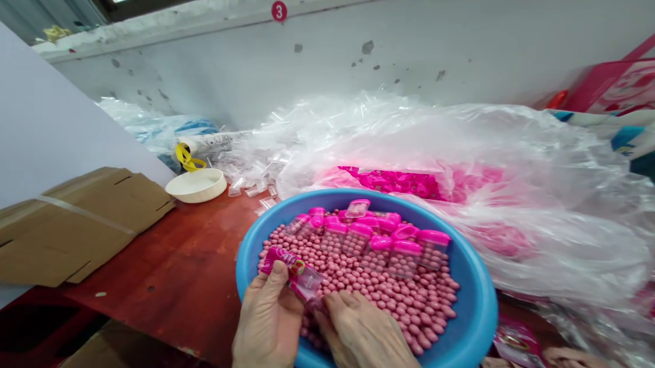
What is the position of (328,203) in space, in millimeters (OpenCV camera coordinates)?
(1, 56, 389)

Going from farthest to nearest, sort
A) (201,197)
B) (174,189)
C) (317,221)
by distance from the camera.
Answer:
(174,189)
(201,197)
(317,221)

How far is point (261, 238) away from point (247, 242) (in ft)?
0.10

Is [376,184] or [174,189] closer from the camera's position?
[376,184]

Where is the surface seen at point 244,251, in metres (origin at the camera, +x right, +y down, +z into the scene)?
(-0.126, 0.136, 0.255)

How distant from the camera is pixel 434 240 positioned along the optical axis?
0.30m

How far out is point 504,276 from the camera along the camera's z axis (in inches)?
10.77

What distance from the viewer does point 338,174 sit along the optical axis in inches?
16.71

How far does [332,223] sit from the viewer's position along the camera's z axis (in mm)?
336

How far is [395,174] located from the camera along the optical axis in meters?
0.50

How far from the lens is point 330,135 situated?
0.52m

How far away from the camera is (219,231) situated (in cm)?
41.4

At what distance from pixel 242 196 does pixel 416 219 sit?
0.45 m

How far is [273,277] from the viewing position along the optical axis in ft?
0.56

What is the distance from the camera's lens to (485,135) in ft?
1.10

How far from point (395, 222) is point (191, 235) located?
0.47 m

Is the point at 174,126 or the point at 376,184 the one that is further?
the point at 174,126

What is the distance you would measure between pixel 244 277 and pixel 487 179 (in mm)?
457

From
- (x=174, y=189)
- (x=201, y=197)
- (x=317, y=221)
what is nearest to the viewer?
(x=317, y=221)

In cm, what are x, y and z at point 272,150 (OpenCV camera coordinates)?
(-18.1, -14.5, 58.7)

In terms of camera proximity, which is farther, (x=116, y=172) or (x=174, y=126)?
(x=174, y=126)

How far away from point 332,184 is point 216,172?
0.41 metres

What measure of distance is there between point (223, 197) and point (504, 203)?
2.055ft
